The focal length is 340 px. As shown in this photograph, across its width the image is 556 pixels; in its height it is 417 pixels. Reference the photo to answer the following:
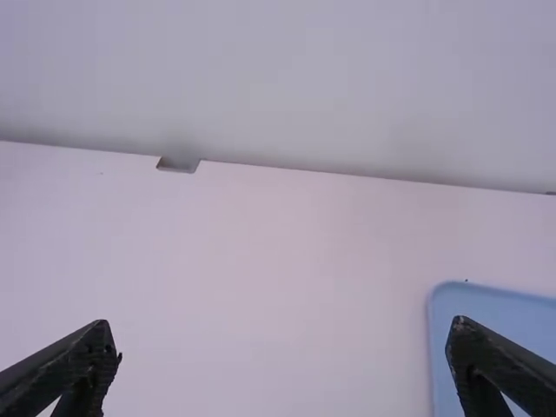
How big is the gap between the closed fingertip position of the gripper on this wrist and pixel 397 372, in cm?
29.6

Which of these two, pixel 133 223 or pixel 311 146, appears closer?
pixel 133 223

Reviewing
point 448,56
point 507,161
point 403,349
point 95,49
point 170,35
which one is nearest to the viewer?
point 403,349

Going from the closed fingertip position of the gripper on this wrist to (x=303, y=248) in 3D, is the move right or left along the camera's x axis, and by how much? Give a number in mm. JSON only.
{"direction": "right", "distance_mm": 30}

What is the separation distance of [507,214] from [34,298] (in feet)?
2.009

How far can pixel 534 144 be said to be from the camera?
0.455m

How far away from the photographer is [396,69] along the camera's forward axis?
0.411 metres

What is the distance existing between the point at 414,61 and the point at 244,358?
1.263 ft

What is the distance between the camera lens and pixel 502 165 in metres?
0.488

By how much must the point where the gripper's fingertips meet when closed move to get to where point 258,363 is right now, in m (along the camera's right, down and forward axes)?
(-0.022, 0.117, 0.248)

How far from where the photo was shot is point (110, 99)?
0.512 meters

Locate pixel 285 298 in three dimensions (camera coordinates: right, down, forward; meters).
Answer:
(0.007, 0.098, 0.388)

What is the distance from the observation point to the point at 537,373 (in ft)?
0.206

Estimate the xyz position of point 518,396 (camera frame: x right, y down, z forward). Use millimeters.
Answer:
(48, 37, 67)

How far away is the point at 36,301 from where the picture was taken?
387 millimetres

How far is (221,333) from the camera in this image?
0.362m

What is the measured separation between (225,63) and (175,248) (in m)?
0.247

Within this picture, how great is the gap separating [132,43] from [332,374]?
46.3cm

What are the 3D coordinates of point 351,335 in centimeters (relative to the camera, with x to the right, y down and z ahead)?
(7.7, 13.1, 36.0)

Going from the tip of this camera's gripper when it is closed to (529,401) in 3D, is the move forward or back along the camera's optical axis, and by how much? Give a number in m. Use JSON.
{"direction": "back", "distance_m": 0.030}

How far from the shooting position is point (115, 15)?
1.358ft

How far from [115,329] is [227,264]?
0.459ft

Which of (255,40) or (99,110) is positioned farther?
(99,110)

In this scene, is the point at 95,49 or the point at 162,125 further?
the point at 162,125

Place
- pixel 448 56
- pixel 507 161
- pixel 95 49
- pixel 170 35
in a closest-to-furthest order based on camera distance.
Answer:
1. pixel 448 56
2. pixel 170 35
3. pixel 95 49
4. pixel 507 161

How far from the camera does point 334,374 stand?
1.099ft

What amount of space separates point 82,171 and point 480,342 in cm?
57.9
